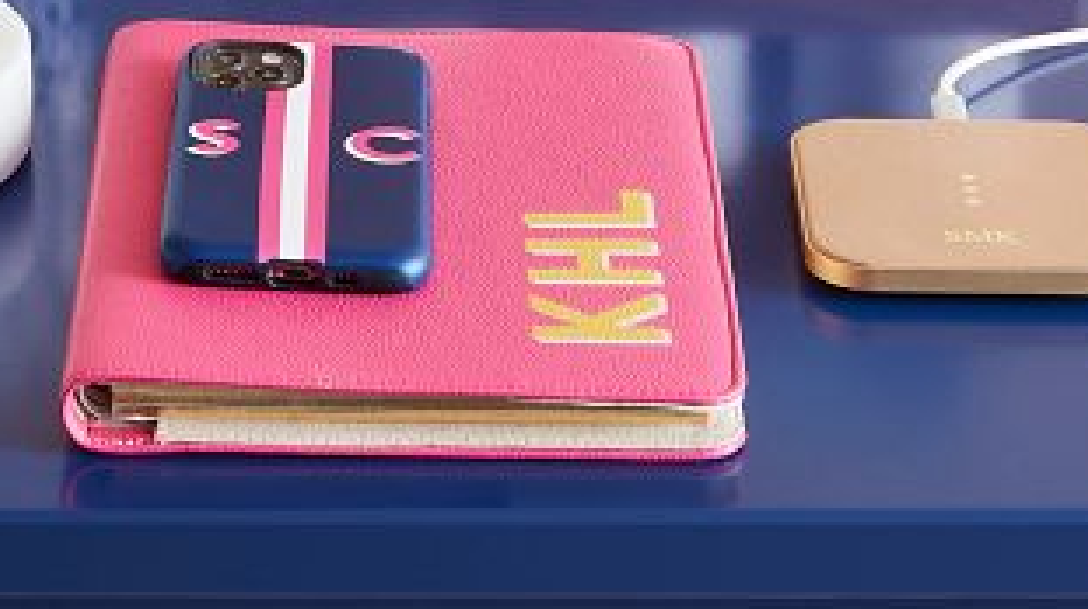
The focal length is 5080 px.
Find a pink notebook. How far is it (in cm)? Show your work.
Location: (498, 302)
Edge pixels: (71, 316), (722, 239)
Apparent size = √((722 − 71)² + (316 − 239)²) = 656 px
Real size ≈ 19.3 cm
Depth = focal length × real size / apparent size = 5080 × 19.3 / 656 = 149.5 cm
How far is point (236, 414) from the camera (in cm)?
146.7
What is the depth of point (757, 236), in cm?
157.4
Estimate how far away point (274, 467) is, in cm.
146.2
